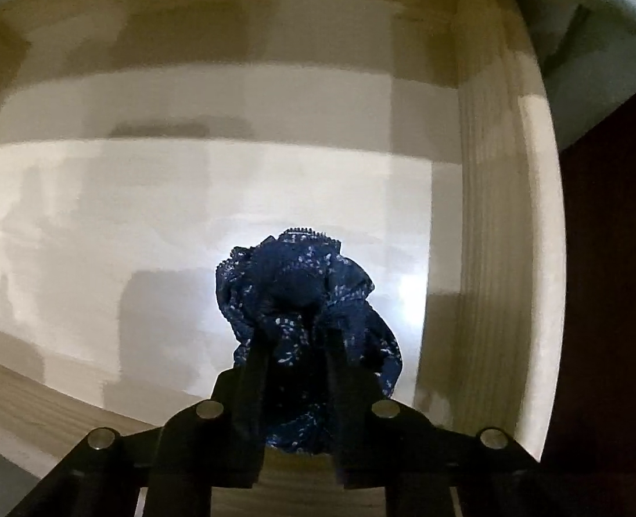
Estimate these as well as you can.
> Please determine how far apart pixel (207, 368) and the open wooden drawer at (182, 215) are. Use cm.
8.0 cm
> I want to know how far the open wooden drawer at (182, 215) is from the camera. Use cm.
17.8 cm
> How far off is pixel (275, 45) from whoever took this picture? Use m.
0.192 m
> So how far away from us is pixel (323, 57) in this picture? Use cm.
19.1 cm
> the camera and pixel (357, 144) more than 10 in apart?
No
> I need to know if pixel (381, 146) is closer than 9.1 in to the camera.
Yes
